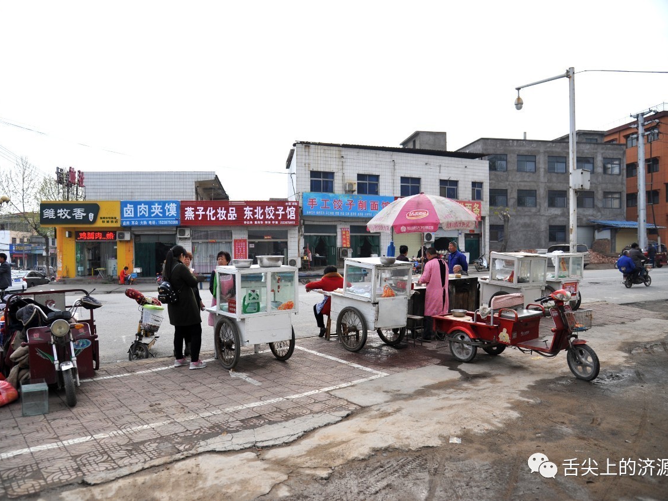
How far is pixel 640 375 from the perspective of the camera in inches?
245

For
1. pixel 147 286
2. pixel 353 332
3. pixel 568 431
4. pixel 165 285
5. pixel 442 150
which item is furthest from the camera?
pixel 442 150

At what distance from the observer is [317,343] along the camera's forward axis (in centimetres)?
854

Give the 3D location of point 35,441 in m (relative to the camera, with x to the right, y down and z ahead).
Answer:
(-2.82, 1.80, 4.08)

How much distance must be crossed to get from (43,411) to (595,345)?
339 inches

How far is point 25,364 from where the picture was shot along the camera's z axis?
5327mm

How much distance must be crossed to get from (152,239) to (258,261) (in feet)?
68.5

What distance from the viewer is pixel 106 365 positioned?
688 centimetres

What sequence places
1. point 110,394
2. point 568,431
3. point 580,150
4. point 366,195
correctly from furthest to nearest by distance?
point 580,150, point 366,195, point 110,394, point 568,431

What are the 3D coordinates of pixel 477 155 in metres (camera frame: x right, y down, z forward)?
(10.13, -6.76, 31.59)

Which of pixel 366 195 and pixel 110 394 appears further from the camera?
pixel 366 195

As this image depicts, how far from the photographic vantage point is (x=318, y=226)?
27624mm

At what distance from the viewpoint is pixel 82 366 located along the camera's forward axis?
19.8 ft

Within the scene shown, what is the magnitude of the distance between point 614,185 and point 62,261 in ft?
143

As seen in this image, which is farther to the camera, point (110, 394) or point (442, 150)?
point (442, 150)

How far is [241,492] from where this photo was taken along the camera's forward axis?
128 inches

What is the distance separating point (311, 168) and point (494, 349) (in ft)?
69.9

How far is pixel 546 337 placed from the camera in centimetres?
685

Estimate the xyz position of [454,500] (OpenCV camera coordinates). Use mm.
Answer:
(862, 1786, 3184)

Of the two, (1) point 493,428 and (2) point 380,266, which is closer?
(1) point 493,428

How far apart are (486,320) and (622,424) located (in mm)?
2452

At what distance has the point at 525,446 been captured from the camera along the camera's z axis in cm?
398

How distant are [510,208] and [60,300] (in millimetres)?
35125
